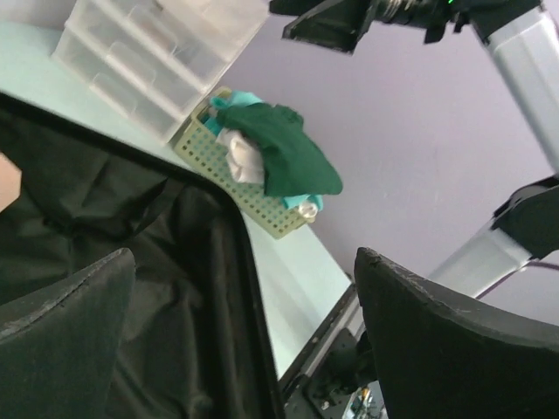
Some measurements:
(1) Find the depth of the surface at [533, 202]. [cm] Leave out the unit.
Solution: 42.6
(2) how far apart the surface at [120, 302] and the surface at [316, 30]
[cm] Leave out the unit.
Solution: 37.7
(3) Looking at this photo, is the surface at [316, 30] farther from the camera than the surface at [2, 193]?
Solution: yes
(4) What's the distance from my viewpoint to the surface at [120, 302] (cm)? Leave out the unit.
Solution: 12.7
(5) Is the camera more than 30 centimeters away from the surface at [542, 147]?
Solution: yes
